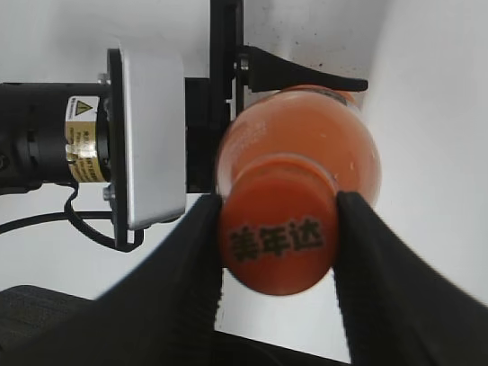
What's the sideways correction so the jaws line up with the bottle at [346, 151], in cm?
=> 2.1 centimeters right.
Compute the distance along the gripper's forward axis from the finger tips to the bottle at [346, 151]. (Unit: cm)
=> 2.2 centimeters.
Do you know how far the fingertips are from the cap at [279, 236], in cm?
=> 2.4 centimeters.
